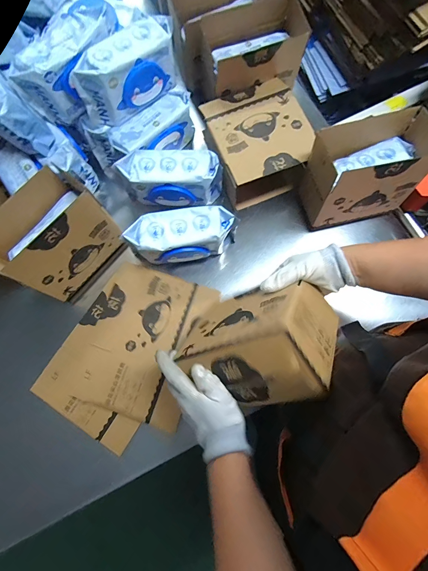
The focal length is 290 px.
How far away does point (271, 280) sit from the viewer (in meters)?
0.437

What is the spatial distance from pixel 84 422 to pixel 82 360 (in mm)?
113

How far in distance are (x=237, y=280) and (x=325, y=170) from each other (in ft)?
0.860

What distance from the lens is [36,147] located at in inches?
22.02

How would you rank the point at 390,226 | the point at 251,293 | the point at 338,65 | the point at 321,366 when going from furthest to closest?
the point at 338,65 → the point at 390,226 → the point at 251,293 → the point at 321,366

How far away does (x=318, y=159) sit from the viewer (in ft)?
1.705

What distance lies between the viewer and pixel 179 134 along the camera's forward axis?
0.634 meters

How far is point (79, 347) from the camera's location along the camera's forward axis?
1.901 ft

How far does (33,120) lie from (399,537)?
735 mm

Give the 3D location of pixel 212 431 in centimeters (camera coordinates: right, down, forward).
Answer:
(-0.1, 18.5, 37.3)

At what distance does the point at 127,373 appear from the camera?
21.99 inches

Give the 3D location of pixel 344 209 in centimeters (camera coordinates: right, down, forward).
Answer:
(25.1, -14.6, 56.8)

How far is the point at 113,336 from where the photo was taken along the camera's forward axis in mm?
581

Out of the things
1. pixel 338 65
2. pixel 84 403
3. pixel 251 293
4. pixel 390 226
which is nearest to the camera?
pixel 251 293

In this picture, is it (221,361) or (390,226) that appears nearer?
(221,361)

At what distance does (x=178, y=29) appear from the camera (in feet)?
1.916

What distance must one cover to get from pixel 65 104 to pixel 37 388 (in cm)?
54.7

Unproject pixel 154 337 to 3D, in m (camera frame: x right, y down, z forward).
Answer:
(-0.116, 0.103, 0.578)

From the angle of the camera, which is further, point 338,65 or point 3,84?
point 338,65

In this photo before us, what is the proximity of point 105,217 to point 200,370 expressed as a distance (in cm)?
34.0

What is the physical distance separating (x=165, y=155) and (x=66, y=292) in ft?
1.092

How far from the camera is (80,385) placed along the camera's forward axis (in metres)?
0.561

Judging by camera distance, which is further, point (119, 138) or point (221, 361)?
point (119, 138)
